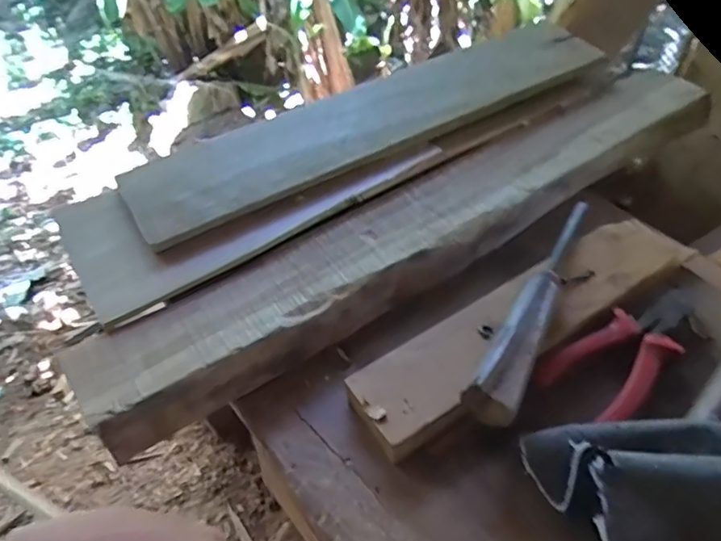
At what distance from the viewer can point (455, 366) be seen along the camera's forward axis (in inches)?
14.75

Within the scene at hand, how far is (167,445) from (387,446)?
1.074 m

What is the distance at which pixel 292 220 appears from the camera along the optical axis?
1.514 feet

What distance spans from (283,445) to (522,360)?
163 mm

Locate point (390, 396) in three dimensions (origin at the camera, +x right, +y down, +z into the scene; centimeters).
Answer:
(1.9, 8.1, 36.2)

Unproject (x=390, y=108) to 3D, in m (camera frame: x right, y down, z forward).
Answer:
(0.029, -0.155, 0.541)

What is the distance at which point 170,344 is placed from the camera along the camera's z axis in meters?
0.385

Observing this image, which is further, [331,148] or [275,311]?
[331,148]

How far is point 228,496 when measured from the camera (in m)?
1.146

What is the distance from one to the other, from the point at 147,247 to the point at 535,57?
438 mm

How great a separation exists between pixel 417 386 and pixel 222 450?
974 mm

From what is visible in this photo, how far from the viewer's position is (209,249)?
1.448ft

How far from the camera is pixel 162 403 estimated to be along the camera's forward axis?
0.363m

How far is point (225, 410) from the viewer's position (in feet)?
4.425

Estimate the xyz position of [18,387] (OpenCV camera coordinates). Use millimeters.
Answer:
(-1209, 412, 2010)

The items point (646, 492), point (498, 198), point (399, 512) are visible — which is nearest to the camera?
point (646, 492)

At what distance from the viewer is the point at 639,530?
0.296 m

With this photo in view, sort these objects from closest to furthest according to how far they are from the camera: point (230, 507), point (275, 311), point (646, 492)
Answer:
point (646, 492) < point (275, 311) < point (230, 507)

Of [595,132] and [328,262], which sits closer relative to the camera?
[328,262]

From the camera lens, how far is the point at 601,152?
0.524 metres

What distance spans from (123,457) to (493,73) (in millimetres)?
485

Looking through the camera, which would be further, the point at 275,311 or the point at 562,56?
the point at 562,56

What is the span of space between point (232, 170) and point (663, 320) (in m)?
0.349
